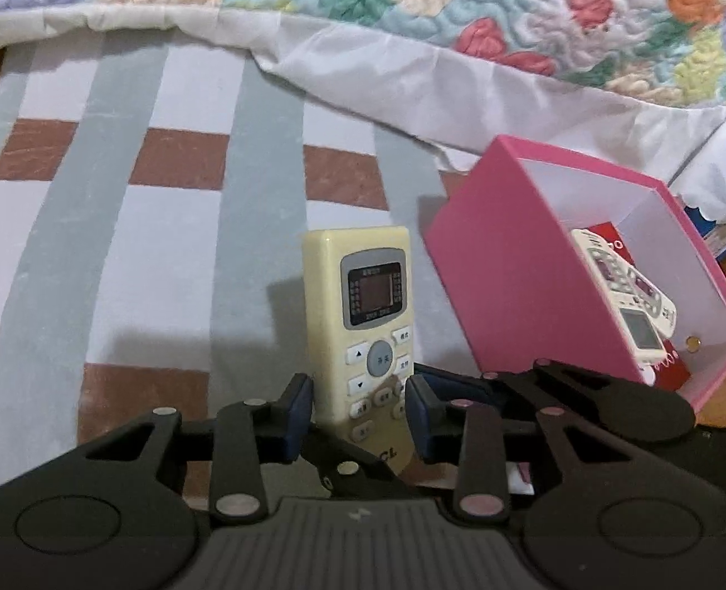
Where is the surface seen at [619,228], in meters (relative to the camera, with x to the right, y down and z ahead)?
(0.291, -0.074, 0.406)

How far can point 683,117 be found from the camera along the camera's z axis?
0.375m

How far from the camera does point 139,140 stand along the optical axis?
0.909 ft

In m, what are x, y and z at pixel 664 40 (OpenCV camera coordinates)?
(0.297, -0.246, 0.270)

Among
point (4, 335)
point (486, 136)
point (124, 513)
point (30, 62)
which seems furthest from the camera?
point (486, 136)

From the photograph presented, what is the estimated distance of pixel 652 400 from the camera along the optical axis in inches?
4.95

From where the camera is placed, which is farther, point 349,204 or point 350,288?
point 349,204

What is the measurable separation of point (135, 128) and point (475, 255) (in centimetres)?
27.7

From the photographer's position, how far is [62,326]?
187 mm

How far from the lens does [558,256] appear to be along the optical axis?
0.205 m

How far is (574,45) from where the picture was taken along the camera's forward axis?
0.295 metres

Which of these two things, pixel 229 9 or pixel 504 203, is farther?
pixel 229 9

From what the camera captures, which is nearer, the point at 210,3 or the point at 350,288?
the point at 350,288

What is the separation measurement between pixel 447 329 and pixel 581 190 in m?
0.183

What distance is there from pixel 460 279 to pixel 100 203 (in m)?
0.255

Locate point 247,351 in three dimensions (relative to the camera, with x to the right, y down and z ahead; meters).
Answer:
(-0.064, 0.032, 0.225)

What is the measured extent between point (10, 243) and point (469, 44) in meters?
0.393

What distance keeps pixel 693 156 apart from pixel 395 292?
0.582 meters

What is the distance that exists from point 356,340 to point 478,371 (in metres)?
0.153

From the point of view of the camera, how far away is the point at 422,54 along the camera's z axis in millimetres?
322

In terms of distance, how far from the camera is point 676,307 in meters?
0.359

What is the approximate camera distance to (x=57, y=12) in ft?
0.625

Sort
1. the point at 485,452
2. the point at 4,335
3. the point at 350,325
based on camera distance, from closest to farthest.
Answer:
1. the point at 485,452
2. the point at 350,325
3. the point at 4,335
